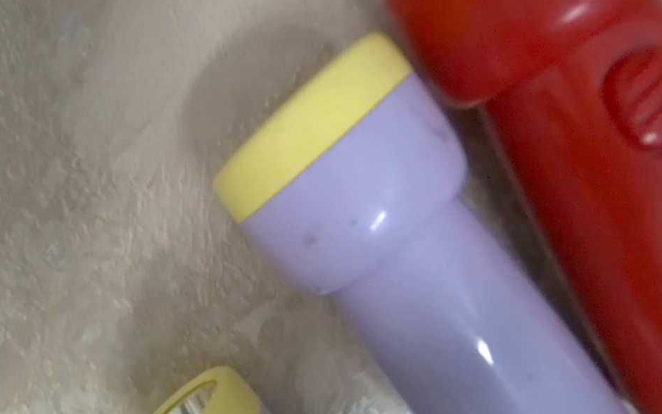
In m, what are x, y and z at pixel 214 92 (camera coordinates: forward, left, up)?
(0.128, 0.032, 0.028)

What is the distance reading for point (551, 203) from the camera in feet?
0.367

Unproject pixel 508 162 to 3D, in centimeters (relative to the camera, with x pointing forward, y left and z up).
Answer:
(11.6, -3.6, 0.8)

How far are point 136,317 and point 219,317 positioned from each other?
0.024 meters

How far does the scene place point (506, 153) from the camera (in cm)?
11.6

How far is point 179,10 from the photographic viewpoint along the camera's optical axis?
0.418 feet

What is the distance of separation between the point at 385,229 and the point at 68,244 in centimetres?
8.8

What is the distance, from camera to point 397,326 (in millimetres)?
102

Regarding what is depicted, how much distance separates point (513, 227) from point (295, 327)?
0.061m

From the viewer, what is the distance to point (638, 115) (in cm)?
10.4

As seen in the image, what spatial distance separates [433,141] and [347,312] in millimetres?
37

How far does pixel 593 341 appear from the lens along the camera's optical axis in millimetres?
123

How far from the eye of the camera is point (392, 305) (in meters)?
0.101

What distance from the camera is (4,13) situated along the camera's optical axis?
12.1cm

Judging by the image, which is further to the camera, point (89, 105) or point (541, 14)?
point (89, 105)

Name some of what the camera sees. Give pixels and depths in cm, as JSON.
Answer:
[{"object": "wall-side red torch", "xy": [650, 218], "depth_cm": 10.5}]

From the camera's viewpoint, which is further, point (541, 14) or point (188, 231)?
point (188, 231)
